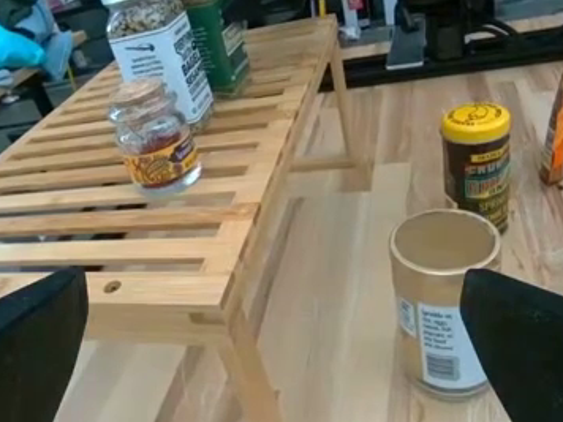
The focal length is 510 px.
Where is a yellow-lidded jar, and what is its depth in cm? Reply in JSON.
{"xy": [478, 122], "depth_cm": 39.5}
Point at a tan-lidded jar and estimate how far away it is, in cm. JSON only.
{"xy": [446, 241], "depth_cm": 31.5}
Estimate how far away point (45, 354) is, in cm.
8.5
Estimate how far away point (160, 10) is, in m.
0.314
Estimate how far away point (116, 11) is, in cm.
31.5
